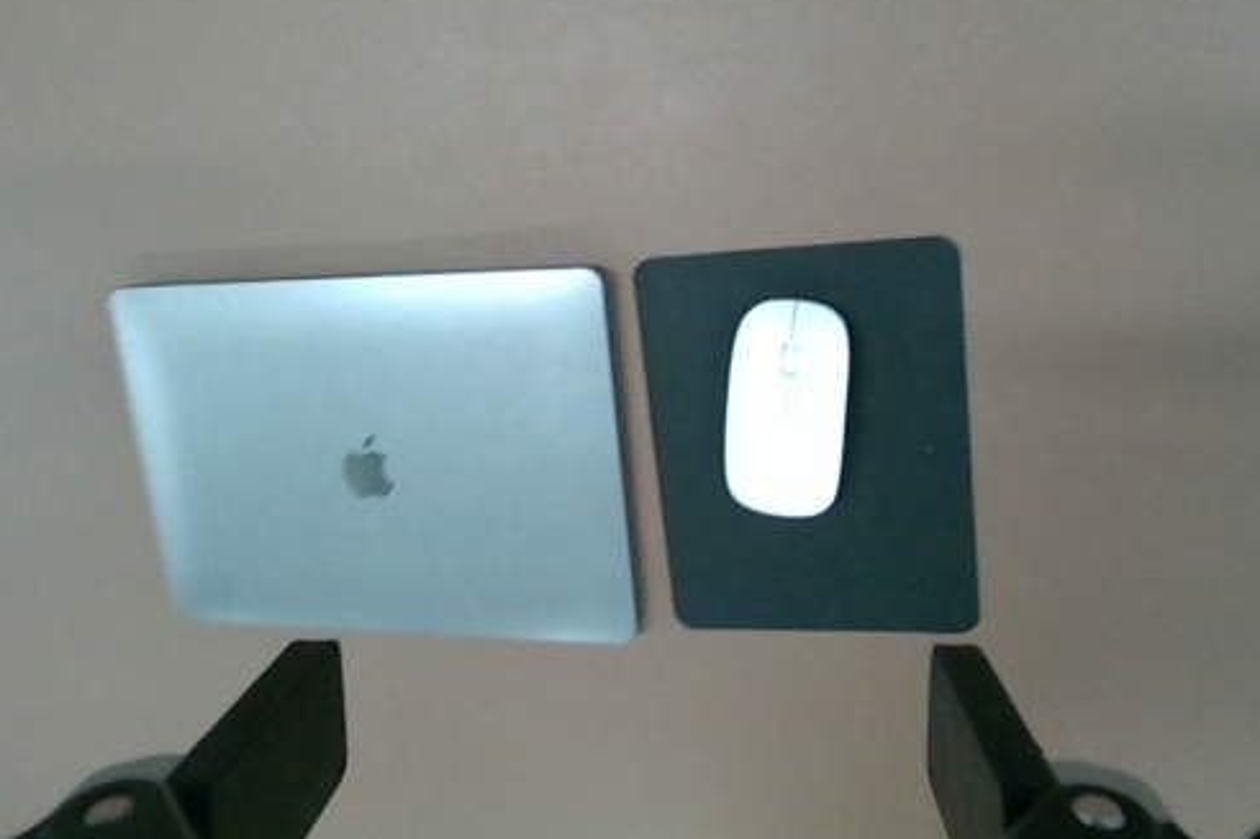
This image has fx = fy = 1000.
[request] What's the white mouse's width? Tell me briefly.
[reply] 2.3 inches or so.
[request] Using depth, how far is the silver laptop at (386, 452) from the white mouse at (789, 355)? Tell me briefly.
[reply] Around 9.3 inches.
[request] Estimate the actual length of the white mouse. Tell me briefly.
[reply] Roughly 4.3 inches at its longest.
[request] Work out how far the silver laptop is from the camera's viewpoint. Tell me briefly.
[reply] The silver laptop sits about 22.0 inches away.
